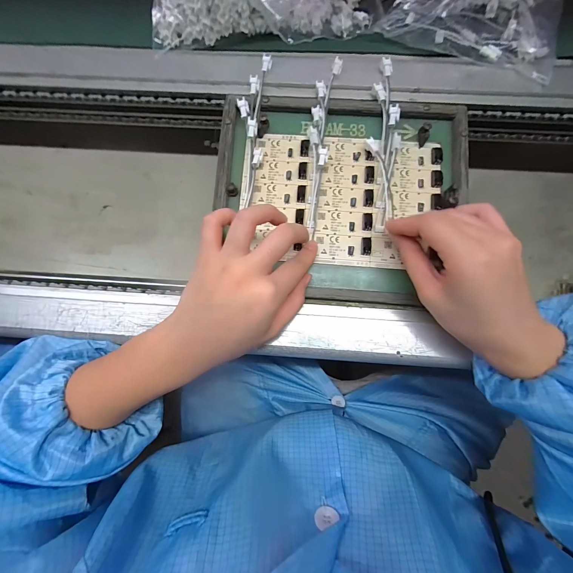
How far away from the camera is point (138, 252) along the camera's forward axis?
1.278 ft

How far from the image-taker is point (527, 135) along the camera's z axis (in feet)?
1.505

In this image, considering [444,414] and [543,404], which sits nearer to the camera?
[543,404]

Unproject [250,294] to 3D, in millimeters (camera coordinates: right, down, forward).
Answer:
(-26, 6, 201)

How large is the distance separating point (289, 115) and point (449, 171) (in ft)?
0.552

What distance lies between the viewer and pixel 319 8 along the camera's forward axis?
11.24 inches

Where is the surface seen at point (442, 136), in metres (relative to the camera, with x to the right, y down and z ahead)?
(0.156, -0.151, 0.283)

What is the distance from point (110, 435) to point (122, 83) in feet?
1.129

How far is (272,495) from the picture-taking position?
23.8 cm

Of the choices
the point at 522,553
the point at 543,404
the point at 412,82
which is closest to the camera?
the point at 543,404

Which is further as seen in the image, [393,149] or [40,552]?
[393,149]

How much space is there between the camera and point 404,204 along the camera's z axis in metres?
0.274

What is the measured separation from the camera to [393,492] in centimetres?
24.3

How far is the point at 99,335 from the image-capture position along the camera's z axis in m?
0.259

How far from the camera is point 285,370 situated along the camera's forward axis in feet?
1.434

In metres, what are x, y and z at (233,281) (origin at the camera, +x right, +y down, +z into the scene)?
(-0.038, -0.004, 0.202)

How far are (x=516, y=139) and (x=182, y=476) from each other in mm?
674

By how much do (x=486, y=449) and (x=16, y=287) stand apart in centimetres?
63.4

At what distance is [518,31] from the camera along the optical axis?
0.275 m

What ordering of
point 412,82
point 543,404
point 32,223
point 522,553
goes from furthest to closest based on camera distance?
1. point 32,223
2. point 412,82
3. point 522,553
4. point 543,404

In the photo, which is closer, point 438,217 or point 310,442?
point 438,217

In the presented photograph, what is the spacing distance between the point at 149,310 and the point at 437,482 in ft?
1.130
